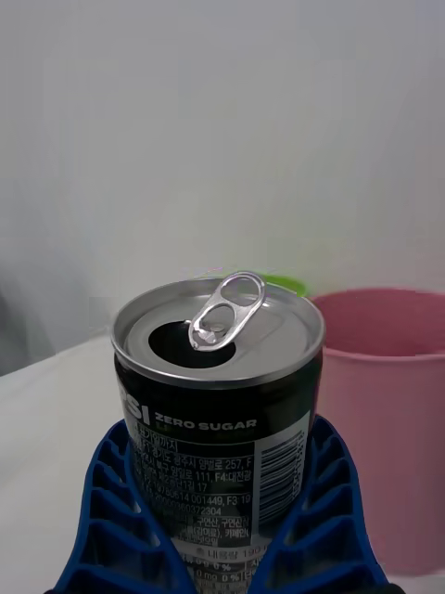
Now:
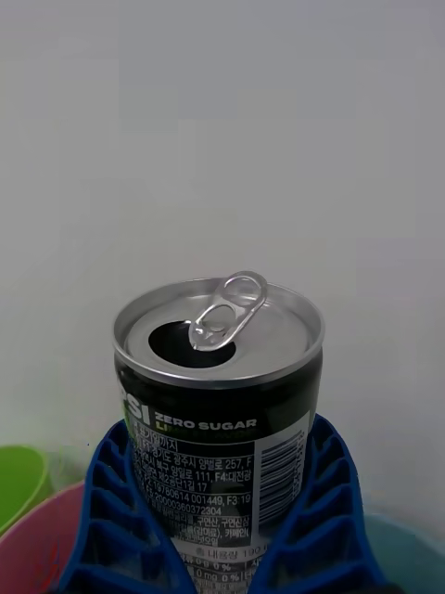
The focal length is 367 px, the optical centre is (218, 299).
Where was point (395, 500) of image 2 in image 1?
out of view
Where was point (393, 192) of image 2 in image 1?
out of view
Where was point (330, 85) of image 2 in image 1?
out of view
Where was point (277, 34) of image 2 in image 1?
out of view
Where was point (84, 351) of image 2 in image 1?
[366, 181]
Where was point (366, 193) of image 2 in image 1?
out of view
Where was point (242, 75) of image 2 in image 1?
out of view
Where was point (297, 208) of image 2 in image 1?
out of view
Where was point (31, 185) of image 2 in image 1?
[352, 23]
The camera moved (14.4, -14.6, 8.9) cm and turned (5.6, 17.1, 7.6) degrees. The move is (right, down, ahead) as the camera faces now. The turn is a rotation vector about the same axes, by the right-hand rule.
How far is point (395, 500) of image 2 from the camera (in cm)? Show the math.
Match in image 1: out of view, so can't triangulate
Estimated depth ≈ 26.8 cm
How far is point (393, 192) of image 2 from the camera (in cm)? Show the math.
Match in image 1: out of view, so can't triangulate
Estimated depth ≈ 22.4 cm
